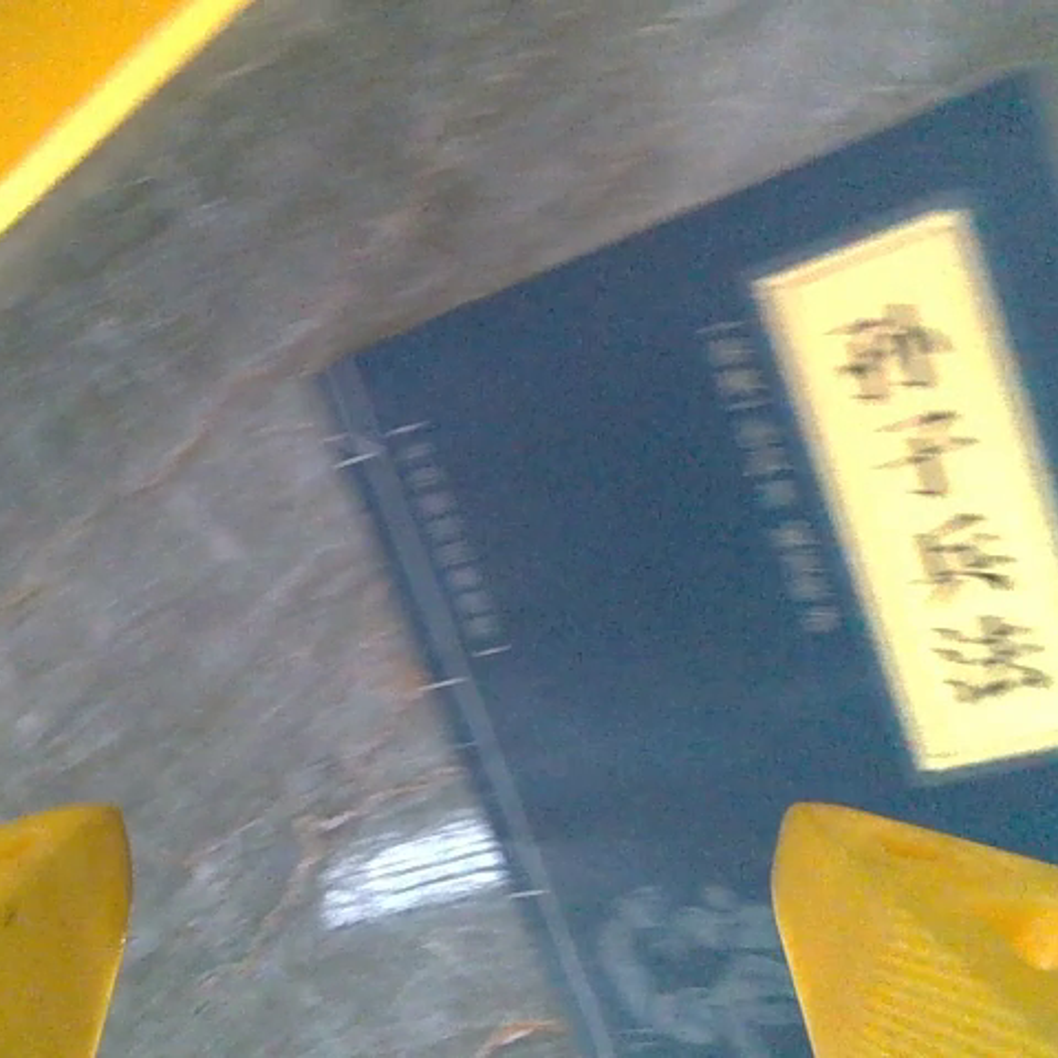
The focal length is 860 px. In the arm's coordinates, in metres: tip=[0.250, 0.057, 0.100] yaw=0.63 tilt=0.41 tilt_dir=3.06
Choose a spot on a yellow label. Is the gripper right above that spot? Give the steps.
Yellow label: at (889, 331)
Going straight down, the gripper lands at: (578, 633)
Gap right in the picture ≈ 0.051 m
Gap up in the picture ≈ 0.056 m
Picture right, in the arm's axes = (cos(yaw), sin(yaw)) = (cos(0.63), sin(0.63)) = (0.808, 0.589)
Picture up, in the arm's axes = (-sin(yaw), cos(yaw)) = (-0.589, 0.808)
Move = gap right × picture right + gap up × picture up = 0.051 × (0.808, 0.589) + 0.056 × (-0.589, 0.808) = (0.008, 0.075) m
New position = tip + move = (0.250, 0.057) + (0.008, 0.075) = (0.258, 0.132) m
Length of the move = √(0.008² + 0.075²) = 0.075 m
Lined up (within 0.02 m)? 0.075 ≥ 0.02, so no
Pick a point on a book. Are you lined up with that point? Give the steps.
Book: at (757, 505)
Going straight down, the gripper lands at: (578, 633)
Gap right in the picture ≈ 0.031 m
Gap up in the picture ≈ 0.026 m
Picture right, in the arm's axes = (cos(yaw), sin(yaw)) = (cos(0.63), sin(0.63)) = (0.808, 0.589)
Picture up, in the arm's axes = (-sin(yaw), cos(yaw)) = (-0.589, 0.808)
Move = gap right × picture right + gap up × picture up = 0.031 × (0.808, 0.589) + 0.026 × (-0.589, 0.808) = (0.010, 0.039) m
New position = tip + move = (0.250, 0.057) + (0.010, 0.039) = (0.260, 0.096) m
Length of the move = √(0.010² + 0.039²) = 0.040 m
Lined up (within 0.02 m)? 0.040 ≥ 0.02, so no
